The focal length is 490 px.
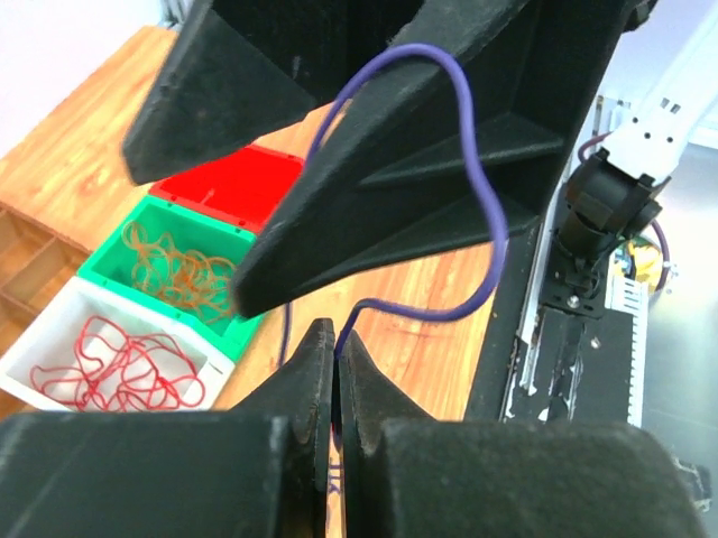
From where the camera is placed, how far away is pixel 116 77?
0.774 meters

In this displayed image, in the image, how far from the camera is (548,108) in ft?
0.364

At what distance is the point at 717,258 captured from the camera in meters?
0.612

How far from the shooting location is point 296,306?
554 mm

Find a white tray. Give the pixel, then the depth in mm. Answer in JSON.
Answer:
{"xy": [51, 336], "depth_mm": 459}

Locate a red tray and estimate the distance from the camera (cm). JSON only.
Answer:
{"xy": [236, 185], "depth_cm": 64.0}

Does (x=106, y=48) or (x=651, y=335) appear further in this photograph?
(x=106, y=48)

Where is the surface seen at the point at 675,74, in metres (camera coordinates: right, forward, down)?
(0.272, 0.426, -0.167)

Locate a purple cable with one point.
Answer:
[484, 192]

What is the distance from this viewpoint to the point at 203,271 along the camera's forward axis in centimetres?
55.7

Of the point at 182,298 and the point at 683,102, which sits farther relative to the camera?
the point at 182,298

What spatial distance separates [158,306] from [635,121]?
485 millimetres

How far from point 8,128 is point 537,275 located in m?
0.748

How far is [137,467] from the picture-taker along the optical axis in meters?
0.031

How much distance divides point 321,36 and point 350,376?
0.338ft

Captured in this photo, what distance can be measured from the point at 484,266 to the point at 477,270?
1.1cm

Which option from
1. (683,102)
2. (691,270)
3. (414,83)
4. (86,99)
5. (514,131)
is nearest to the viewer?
(414,83)

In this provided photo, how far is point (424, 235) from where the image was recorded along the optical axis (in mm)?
117

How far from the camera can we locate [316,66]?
0.491ft

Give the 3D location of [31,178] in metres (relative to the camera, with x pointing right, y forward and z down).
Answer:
(-0.455, 0.649, -0.125)

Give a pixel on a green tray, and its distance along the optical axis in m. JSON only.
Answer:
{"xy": [123, 230], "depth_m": 0.507}
